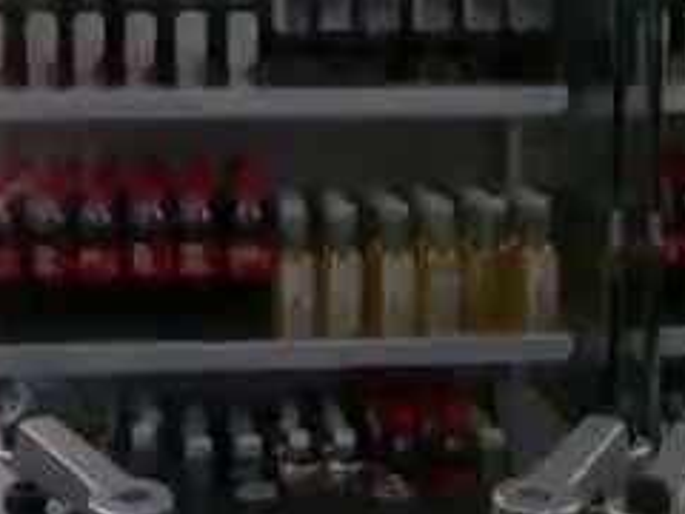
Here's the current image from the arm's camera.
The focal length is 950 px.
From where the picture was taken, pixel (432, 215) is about 1.40 meters away.
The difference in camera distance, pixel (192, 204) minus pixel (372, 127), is -0.34 meters.
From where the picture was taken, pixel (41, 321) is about 1.33 meters away.
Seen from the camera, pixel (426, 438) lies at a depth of 1.42 meters.
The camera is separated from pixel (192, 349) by 1.32 meters.
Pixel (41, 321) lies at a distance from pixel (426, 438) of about 0.58 meters.
